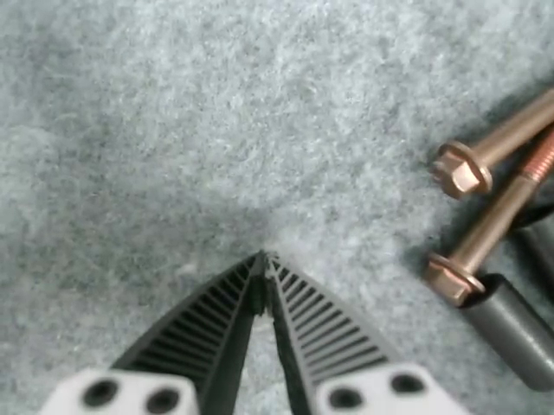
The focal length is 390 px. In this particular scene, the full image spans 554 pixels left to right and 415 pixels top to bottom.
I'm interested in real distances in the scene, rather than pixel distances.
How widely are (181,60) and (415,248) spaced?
0.110 m

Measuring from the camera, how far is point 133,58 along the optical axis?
0.149 meters

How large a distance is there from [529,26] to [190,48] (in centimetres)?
12.2

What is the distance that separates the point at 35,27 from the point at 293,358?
0.524ft

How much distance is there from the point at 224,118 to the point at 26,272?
9.6 centimetres

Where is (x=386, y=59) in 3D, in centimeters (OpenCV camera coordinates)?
(3.9, -5.4, 14.1)

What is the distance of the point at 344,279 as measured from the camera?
13.8 centimetres

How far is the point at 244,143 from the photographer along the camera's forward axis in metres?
0.144

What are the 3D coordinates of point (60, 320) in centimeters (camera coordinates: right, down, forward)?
(-8.1, 4.2, 14.7)

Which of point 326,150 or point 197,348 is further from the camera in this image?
point 326,150

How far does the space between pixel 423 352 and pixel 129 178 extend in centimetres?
12.3

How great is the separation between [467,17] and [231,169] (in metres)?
0.100

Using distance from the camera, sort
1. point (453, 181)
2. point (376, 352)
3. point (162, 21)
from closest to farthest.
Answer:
1. point (376, 352)
2. point (453, 181)
3. point (162, 21)

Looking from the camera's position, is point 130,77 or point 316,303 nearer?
point 316,303

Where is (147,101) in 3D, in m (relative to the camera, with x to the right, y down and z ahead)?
(-0.049, -0.040, 0.148)

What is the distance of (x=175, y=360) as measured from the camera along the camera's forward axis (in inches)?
3.41

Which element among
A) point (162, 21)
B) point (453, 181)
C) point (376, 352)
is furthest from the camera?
point (162, 21)

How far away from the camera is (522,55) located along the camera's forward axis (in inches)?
5.38

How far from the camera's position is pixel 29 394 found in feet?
0.481

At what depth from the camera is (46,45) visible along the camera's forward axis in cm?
15.3

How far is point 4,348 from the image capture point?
148 mm

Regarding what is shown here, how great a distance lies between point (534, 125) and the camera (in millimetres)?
128

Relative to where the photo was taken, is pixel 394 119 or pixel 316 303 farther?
pixel 394 119
